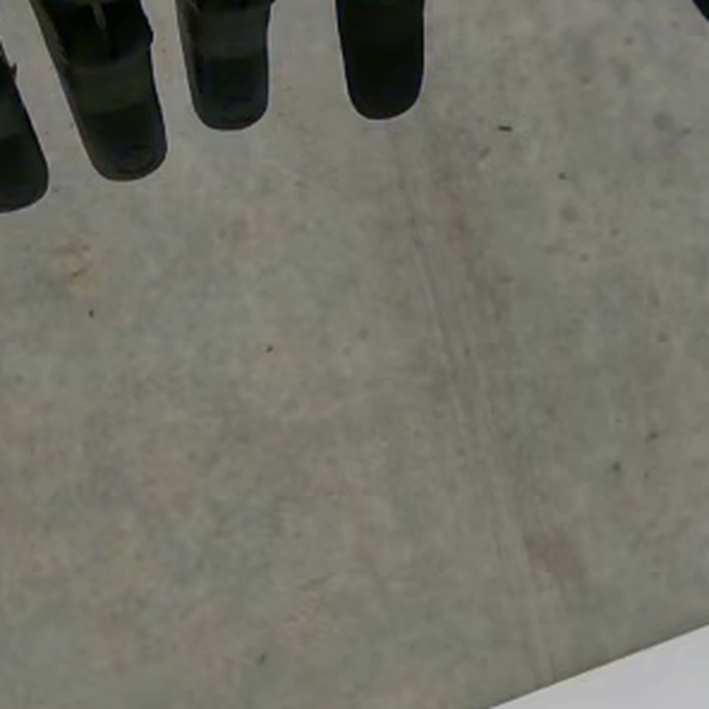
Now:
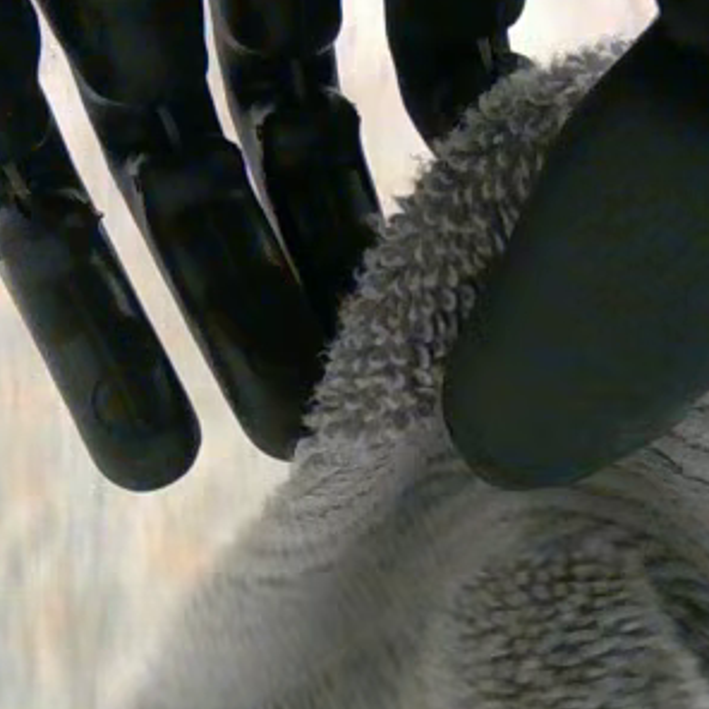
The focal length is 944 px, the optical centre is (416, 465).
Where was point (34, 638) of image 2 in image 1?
out of view
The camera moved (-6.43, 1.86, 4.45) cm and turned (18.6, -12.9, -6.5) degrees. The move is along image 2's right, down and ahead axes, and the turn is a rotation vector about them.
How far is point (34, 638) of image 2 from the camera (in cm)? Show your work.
Same point in image 1: out of view, so can't triangulate
Depth ≈ 62.0 cm
